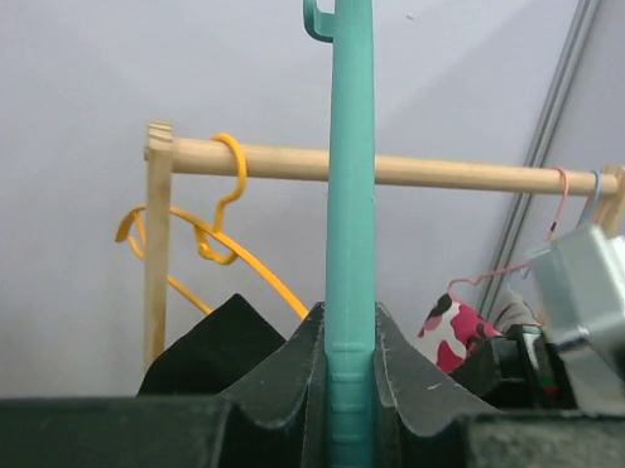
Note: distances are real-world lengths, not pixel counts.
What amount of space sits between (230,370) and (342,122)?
16.6 centimetres

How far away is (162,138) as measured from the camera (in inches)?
14.79

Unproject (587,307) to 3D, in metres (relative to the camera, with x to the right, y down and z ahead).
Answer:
(0.077, 0.020, 0.131)

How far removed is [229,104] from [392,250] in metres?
0.433

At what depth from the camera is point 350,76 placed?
0.389 ft

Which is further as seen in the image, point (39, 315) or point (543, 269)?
point (39, 315)

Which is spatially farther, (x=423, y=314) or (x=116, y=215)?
(x=423, y=314)

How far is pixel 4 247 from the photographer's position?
668 mm

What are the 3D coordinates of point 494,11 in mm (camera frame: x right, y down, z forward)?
(310, -378, 826)

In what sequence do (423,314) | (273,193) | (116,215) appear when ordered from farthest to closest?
1. (423,314)
2. (273,193)
3. (116,215)

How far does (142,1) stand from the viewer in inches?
24.07

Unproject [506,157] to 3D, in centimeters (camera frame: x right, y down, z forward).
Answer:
(39.8, -15.7, 98.7)

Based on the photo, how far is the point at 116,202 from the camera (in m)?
0.704

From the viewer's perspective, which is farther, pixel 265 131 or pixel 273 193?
pixel 273 193

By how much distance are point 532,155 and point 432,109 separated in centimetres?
29.2

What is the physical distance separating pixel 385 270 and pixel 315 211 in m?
0.224

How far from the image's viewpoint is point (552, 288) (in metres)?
0.144

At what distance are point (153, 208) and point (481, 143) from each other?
728 millimetres

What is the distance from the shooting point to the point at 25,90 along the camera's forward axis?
0.603 metres

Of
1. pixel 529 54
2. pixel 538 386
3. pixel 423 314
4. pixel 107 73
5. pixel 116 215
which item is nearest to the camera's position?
pixel 538 386

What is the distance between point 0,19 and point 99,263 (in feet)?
1.060

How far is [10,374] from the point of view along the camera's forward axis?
2.451 ft

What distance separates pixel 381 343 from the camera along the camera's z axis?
107 mm
